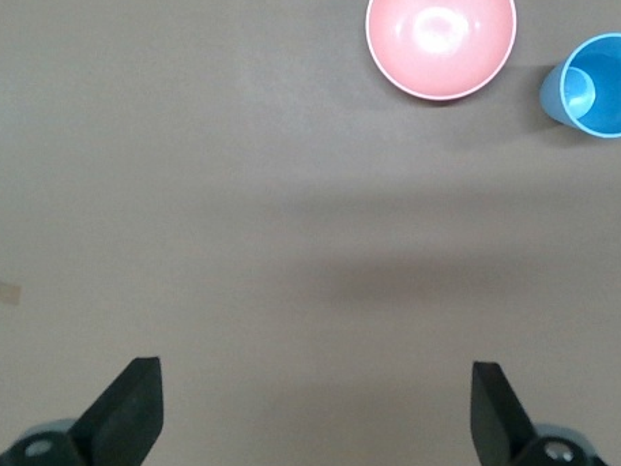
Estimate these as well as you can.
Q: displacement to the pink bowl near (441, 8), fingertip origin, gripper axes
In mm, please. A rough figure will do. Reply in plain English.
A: Head 96 millimetres right, 183 millimetres up and 363 millimetres forward.
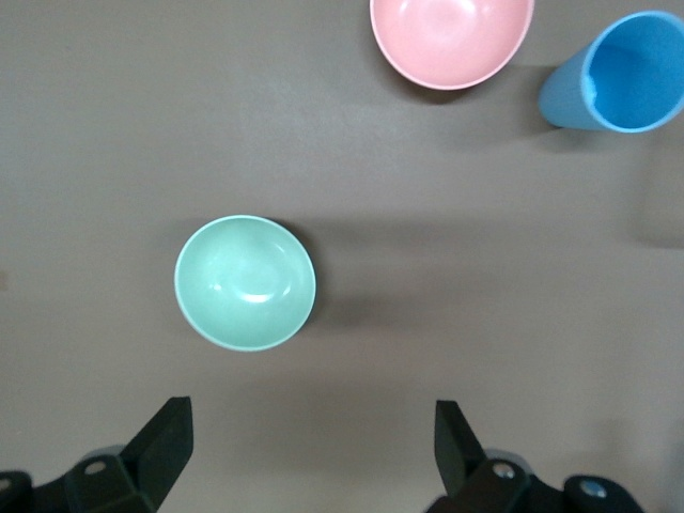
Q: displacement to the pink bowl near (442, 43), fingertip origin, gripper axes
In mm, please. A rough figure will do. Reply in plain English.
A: Head 104 millimetres right, 232 millimetres up and 245 millimetres forward.
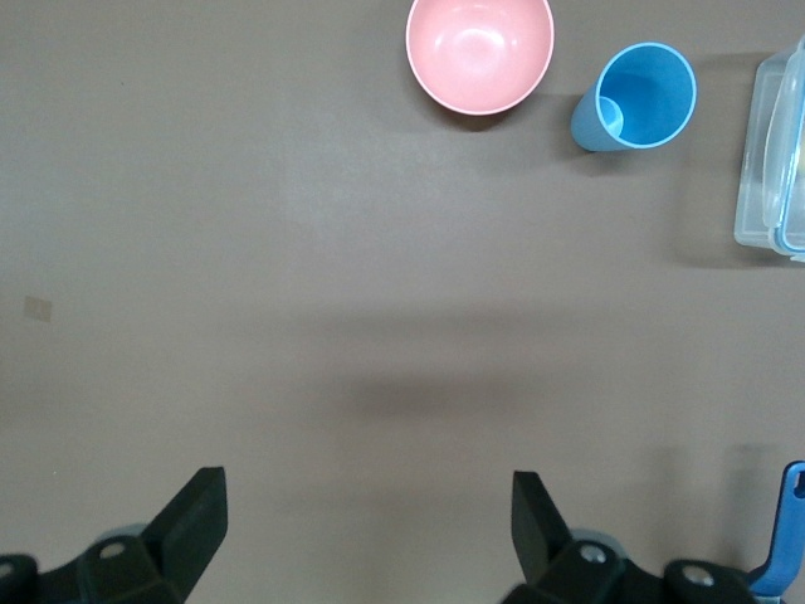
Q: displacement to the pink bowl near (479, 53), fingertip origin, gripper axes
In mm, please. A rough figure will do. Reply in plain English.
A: Head 87 millimetres right, 268 millimetres up and 345 millimetres forward.
